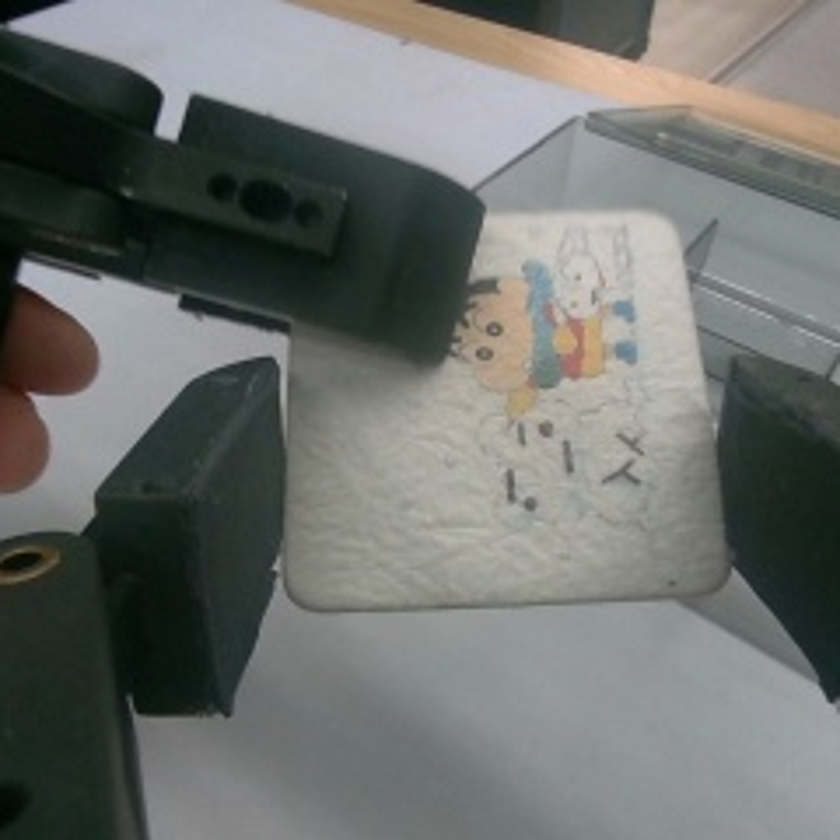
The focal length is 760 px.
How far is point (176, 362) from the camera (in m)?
0.248
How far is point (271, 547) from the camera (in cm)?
8.5
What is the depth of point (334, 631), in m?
0.185
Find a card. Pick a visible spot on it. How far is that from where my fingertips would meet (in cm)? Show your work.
Where the fingertips would meet: pixel (506, 478), depth: about 11.2 cm
Card: pixel (502, 474), depth: about 9.1 cm
Ahead = object depth - fingertip depth = 9.1 - 11.2 = -2.1 cm
Right of the fingertips: about -0.2 cm
Down from the fingertips: about -0.2 cm
Distance = sqrt(ahead^2 + right^2 + down^2) = sqrt((-2.1)^2 + (-0.2)^2 + (-0.2)^2) = 2.1 cm
